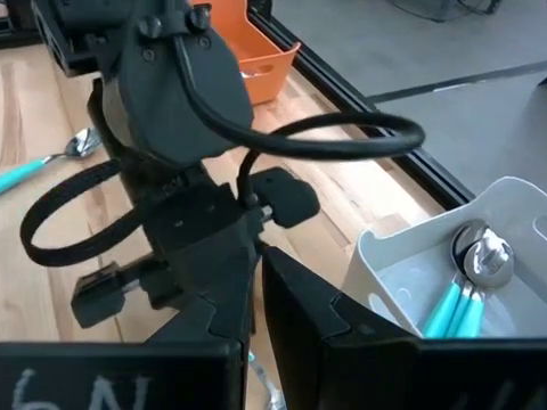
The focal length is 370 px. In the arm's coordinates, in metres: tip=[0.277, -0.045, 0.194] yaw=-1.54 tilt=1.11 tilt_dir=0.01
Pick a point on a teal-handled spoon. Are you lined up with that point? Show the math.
Teal-handled spoon: at (84, 142)
Spot straight below the gripper: below the image
Offset right in the image ~ -0.170 m
Offset up in the image ~ 0.280 m
Image right, in the arm's axes = (cos(yaw), sin(yaw)) = (cos(-1.54), sin(-1.54)) = (0.031, -1.000)
Image up, in the arm's axes = (-sin(yaw), cos(yaw)) = (1.000, 0.031)
Move = offset right * image right + offset up * image up = -0.170 * (0.031, -1.000) + 0.280 * (1.000, 0.031) = (0.275, 0.179) m
Target = tip + move = (0.277, -0.045) + (0.275, 0.179) = (0.552, 0.134) m
Distance to move = sqrt(0.275**2 + 0.179**2) = 0.328 m
Lined up (within 0.02 m)? 0.328 >= 0.02, so no
